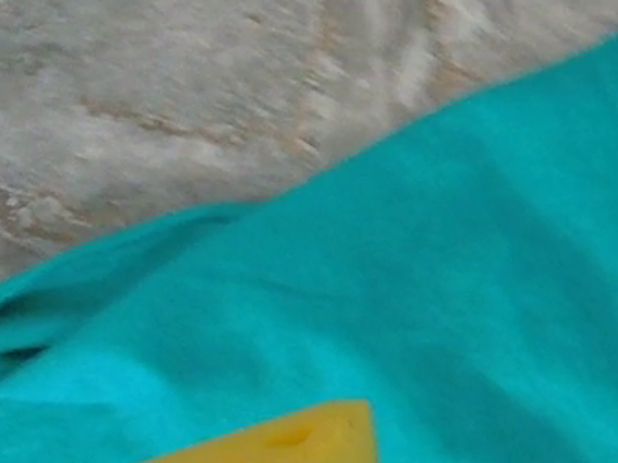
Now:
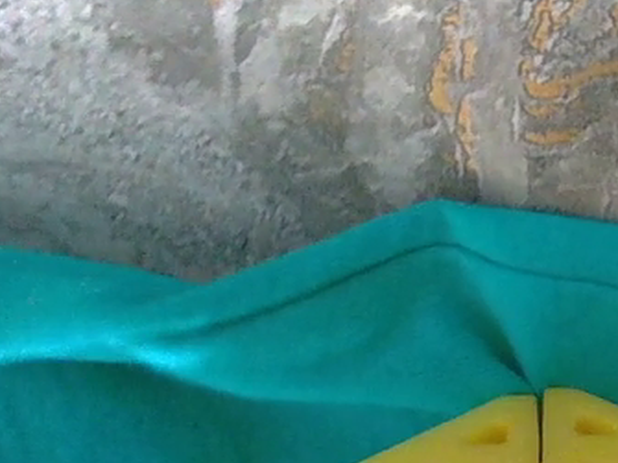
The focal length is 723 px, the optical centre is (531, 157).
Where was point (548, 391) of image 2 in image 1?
moved
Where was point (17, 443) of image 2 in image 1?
out of view
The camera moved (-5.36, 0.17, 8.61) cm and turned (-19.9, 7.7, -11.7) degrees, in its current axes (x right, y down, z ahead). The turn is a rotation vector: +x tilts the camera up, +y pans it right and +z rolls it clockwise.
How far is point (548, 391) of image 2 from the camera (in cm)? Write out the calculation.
Same point in image 1: it moved, so can't triangulate
Depth ≈ 9.1 cm
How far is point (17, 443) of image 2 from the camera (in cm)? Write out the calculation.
Same point in image 1: out of view, so can't triangulate
Depth ≈ 10.9 cm
